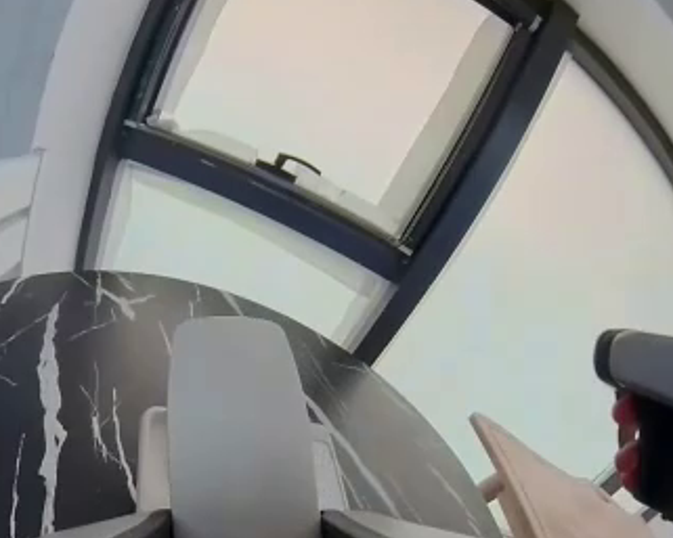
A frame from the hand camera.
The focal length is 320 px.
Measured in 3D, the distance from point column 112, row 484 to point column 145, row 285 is 35.6 cm.
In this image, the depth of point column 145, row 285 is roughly 45.5 cm.
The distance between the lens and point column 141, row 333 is 34.4 cm.
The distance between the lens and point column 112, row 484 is 15.9 cm.
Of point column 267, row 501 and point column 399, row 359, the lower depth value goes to point column 267, row 501.
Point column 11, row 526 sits 8.5 cm from the camera.
